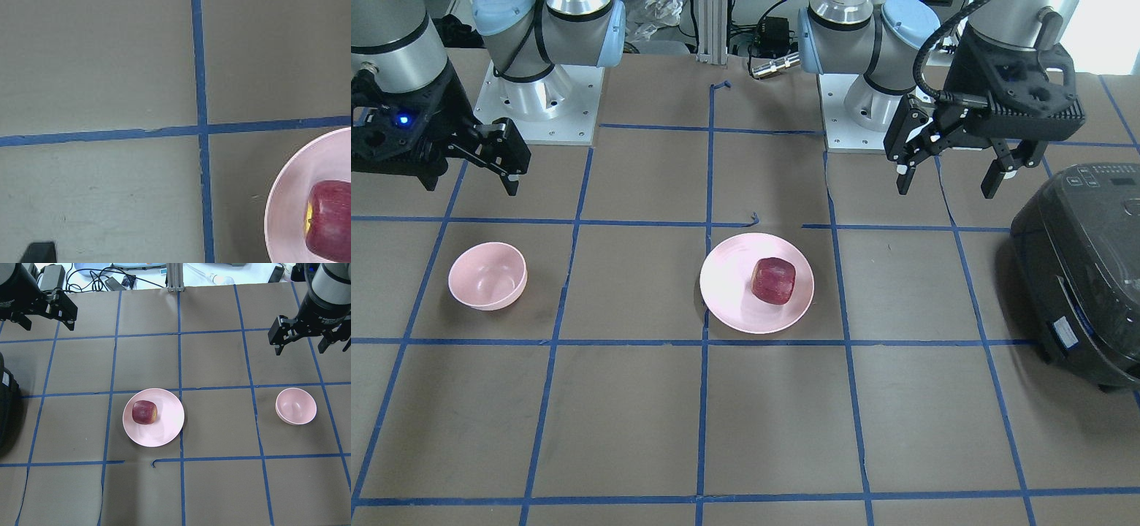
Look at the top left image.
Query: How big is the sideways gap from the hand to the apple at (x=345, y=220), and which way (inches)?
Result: 5.4 inches to the right
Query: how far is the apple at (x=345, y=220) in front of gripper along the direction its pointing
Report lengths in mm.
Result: 278 millimeters
